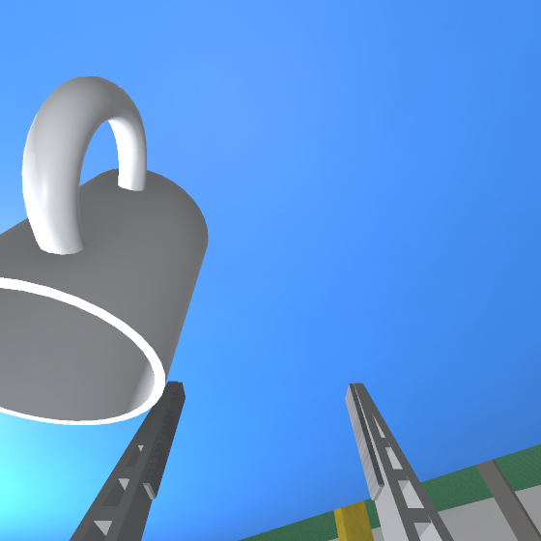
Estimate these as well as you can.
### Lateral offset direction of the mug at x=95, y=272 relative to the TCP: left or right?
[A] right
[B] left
[B] left

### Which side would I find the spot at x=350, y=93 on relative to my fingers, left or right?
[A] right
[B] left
[A] right

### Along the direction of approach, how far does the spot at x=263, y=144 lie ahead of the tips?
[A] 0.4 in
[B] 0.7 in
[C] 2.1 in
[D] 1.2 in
[C] 2.1 in

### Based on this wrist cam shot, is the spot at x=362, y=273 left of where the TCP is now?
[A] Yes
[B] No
[B] No

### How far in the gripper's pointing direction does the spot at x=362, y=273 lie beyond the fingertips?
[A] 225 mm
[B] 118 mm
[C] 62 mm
[C] 62 mm

